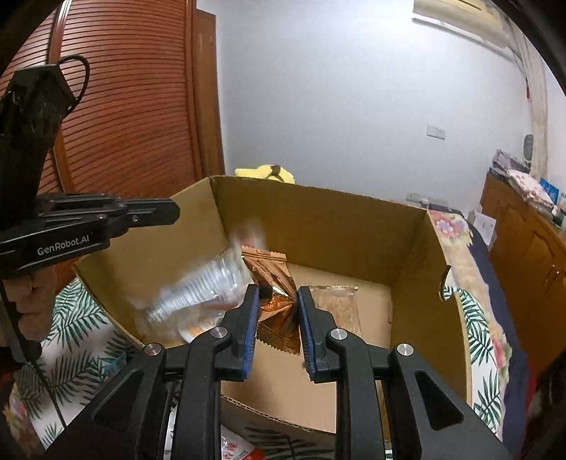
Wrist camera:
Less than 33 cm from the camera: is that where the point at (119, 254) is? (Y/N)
Y
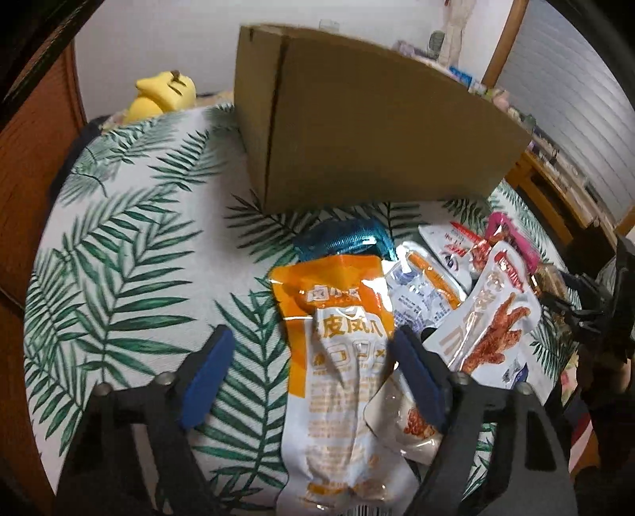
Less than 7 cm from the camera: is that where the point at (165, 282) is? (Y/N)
N
